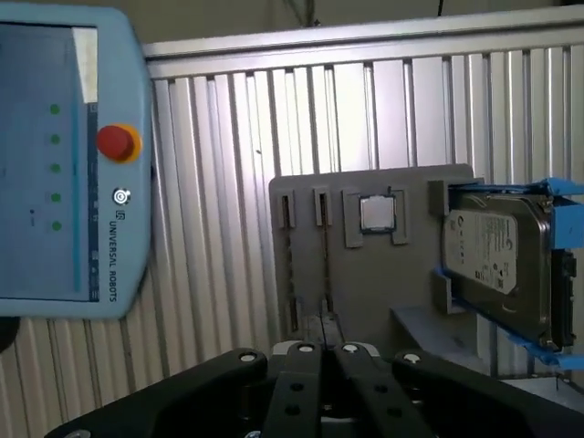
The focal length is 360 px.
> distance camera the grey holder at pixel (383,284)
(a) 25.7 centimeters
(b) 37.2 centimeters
(b)
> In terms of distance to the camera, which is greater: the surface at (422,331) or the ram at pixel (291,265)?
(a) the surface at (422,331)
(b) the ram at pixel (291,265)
(b)
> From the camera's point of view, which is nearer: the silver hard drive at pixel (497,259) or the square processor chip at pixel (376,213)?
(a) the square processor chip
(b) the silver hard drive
(b)
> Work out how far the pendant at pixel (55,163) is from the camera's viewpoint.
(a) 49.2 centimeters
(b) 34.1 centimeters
(b)
